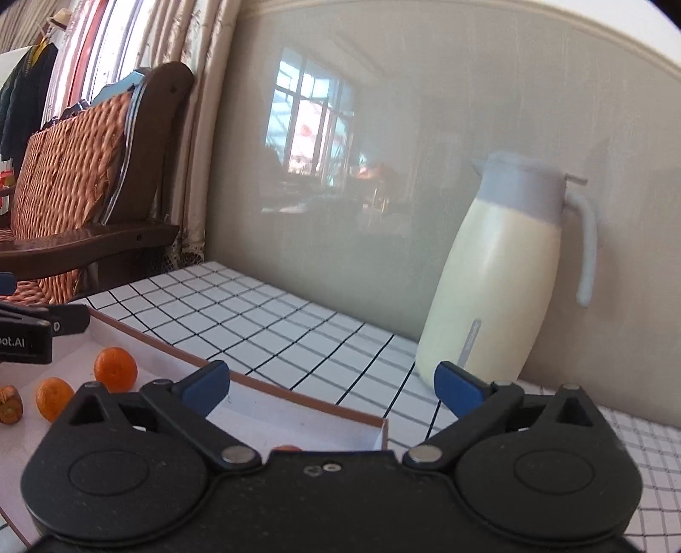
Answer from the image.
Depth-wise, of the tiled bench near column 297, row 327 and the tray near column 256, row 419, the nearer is the tray.
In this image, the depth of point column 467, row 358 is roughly 30.2 centimeters.
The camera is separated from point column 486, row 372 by 30.0 centimeters.
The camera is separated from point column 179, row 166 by 56.6 centimeters.
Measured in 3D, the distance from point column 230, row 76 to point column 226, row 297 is 47.0 centimeters.
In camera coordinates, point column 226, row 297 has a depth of 47.3 centimeters.
